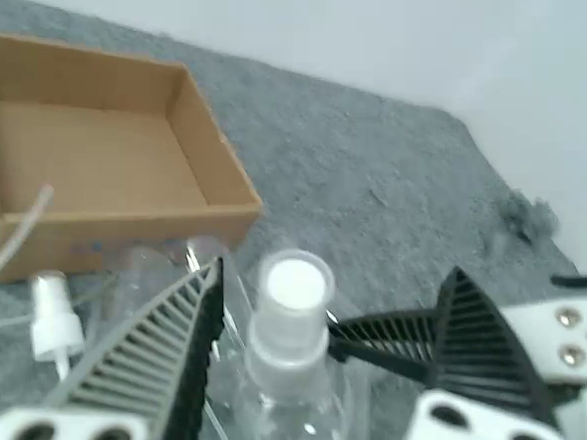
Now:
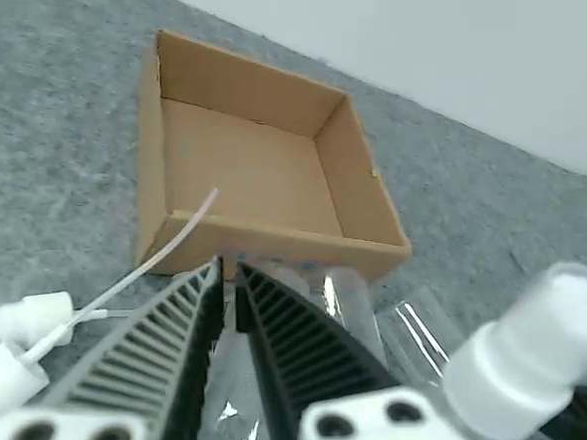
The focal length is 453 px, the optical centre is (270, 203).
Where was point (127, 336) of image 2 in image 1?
on the gripper
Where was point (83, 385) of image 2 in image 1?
on the gripper
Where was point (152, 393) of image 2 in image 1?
on the gripper
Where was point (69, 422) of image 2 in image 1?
on the gripper
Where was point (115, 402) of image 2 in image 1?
on the gripper
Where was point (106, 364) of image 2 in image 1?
on the gripper
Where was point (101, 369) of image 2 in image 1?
on the gripper
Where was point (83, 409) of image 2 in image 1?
on the gripper
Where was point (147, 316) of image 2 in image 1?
on the gripper
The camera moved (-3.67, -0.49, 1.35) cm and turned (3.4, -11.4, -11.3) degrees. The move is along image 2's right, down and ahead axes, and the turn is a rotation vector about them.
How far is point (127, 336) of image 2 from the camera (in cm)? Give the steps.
Match in image 1: it moves with the camera, so can't triangulate
Depth by eye ≈ 10.0 cm
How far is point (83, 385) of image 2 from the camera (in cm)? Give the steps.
Match in image 1: it moves with the camera, so can't triangulate
Depth by eye ≈ 8.5 cm
